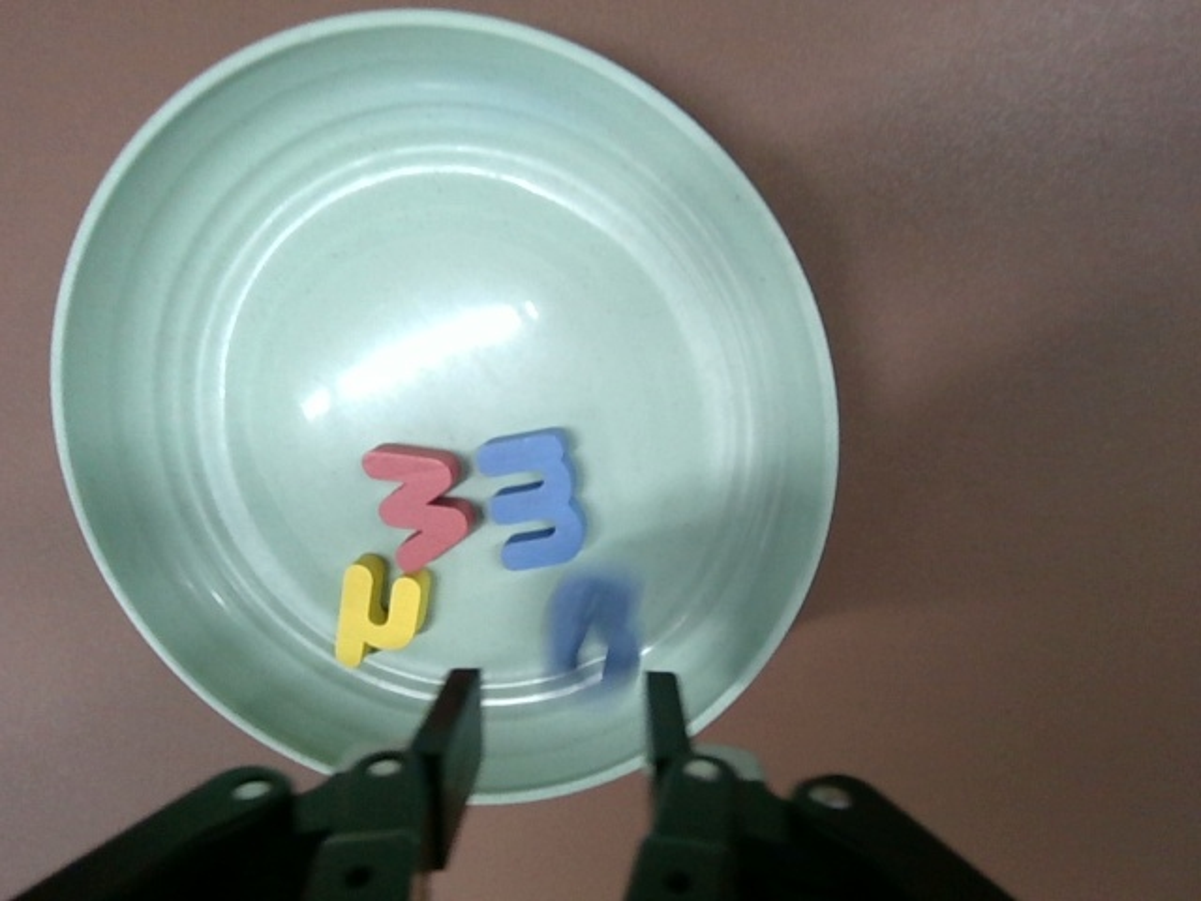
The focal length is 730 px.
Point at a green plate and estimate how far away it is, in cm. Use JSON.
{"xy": [432, 229], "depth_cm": 18.8}
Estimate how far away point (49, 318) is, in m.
0.211
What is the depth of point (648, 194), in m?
0.171
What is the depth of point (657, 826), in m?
0.097
